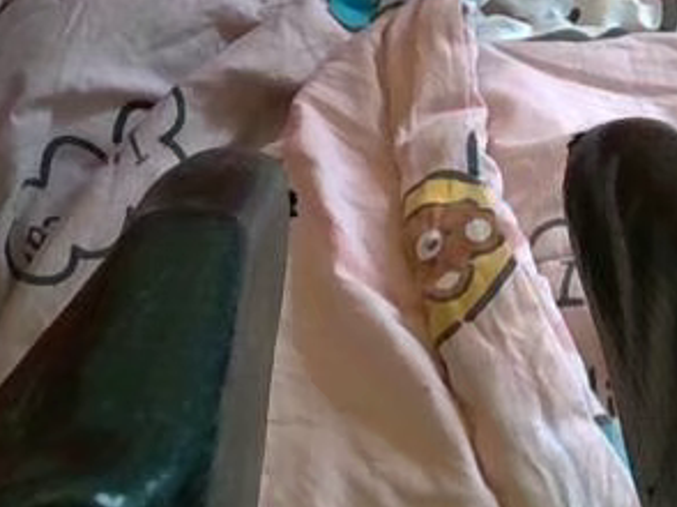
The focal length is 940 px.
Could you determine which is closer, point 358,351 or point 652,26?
point 358,351

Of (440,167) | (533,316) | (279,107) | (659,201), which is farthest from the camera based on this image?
(279,107)

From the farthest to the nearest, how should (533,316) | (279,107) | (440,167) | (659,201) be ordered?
(279,107) → (440,167) → (533,316) → (659,201)

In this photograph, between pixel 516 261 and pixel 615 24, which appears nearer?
pixel 516 261

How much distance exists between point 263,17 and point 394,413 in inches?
8.84

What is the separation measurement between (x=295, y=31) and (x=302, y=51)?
0.012 meters

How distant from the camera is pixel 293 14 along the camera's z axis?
1.481 ft

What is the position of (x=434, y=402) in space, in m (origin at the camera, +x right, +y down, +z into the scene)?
(0.033, 0.051, 0.331)

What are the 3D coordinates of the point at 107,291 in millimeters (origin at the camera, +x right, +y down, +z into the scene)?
(-17, 3, 70)

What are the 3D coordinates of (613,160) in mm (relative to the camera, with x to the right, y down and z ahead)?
(27, -9, 89)

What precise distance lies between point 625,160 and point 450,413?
0.249 metres

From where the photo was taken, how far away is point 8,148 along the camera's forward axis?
45.2 cm

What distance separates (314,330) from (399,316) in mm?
34

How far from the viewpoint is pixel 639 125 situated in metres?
0.091

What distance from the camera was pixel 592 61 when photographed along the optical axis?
461 millimetres

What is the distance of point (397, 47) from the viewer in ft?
1.403

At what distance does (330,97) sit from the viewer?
42.4 cm

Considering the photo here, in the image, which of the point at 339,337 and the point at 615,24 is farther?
the point at 615,24

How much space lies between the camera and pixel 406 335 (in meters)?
0.346

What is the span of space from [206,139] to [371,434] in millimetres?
177

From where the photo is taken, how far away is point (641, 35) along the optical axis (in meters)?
0.479

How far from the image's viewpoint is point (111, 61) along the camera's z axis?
45.3cm

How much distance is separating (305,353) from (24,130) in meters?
0.189
